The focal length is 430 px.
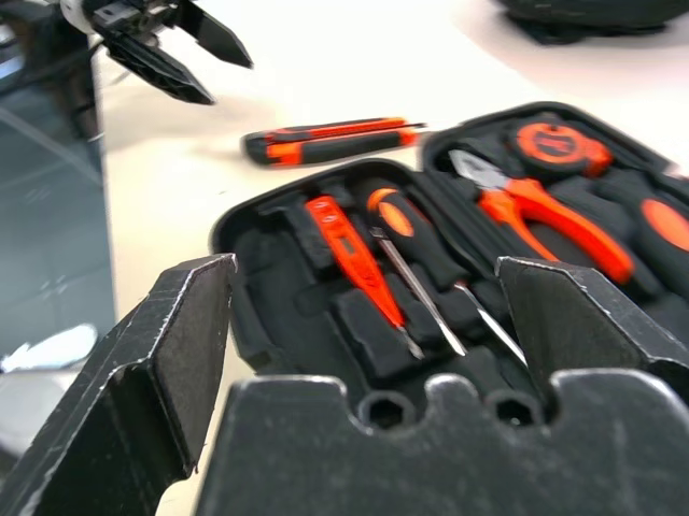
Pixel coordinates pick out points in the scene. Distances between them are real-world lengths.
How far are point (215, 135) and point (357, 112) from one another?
126 mm

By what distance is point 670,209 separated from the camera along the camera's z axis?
0.816 ft

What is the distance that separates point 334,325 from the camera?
0.234 meters

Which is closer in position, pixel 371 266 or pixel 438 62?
pixel 371 266

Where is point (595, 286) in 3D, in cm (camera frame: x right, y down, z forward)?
(4.2, 0.5, 7.1)

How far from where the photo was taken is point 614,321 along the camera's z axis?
6.3 centimetres

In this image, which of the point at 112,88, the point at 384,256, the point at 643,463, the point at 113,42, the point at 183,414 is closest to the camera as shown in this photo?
the point at 643,463

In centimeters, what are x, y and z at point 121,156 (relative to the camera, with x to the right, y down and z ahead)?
(-18.5, -8.2, 35.5)

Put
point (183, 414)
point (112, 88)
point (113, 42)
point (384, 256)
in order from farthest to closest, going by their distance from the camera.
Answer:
point (112, 88) → point (113, 42) → point (384, 256) → point (183, 414)

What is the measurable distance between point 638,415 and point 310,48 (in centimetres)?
49.3

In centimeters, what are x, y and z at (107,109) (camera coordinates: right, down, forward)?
(-22.5, -13.9, 40.6)

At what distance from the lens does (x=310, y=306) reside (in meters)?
0.245

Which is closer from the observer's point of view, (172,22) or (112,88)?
(172,22)

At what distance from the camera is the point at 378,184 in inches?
11.58

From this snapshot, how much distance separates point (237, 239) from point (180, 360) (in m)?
0.208

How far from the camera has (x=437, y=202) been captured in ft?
0.872

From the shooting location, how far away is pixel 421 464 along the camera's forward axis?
1.61 inches

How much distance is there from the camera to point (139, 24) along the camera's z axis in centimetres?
32.3

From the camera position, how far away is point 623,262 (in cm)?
23.0

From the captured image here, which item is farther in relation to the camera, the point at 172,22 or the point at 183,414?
the point at 172,22

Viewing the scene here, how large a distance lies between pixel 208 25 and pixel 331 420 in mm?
396

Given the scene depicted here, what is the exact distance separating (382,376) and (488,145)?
189mm

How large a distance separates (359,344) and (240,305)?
65 millimetres
